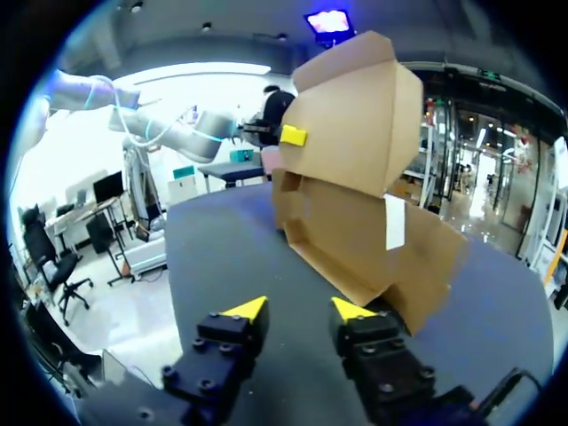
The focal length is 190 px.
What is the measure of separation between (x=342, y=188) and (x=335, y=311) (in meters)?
0.185

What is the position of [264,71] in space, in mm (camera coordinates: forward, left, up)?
(2436, 592, 2832)

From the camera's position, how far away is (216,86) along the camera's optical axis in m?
2.270

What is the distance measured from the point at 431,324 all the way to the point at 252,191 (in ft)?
2.412

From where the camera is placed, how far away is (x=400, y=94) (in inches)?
4.52

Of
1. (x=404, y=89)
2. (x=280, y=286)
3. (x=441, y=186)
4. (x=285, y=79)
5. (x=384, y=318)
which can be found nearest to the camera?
(x=384, y=318)

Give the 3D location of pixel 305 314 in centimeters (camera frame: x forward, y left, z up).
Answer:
(21.1, -1.1, -10.6)

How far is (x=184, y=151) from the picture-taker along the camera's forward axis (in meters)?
0.407

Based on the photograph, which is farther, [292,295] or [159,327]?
[159,327]

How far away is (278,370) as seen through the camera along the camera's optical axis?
0.142 m

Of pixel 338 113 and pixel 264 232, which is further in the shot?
pixel 264 232

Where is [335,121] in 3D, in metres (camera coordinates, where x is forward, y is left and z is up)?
(0.188, -0.045, 0.125)

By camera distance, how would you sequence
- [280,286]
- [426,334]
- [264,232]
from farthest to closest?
[264,232], [280,286], [426,334]

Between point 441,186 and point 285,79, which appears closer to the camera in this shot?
point 441,186

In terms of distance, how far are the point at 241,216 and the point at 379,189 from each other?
41.3cm

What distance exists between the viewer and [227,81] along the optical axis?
232.6 centimetres

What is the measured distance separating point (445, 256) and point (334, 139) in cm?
16.9

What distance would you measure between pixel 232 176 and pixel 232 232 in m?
1.064

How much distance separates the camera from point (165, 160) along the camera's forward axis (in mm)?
2298

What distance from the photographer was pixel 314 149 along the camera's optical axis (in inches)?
8.82

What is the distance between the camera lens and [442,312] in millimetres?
182

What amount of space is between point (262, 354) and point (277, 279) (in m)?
0.125

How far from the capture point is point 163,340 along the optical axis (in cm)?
75.6
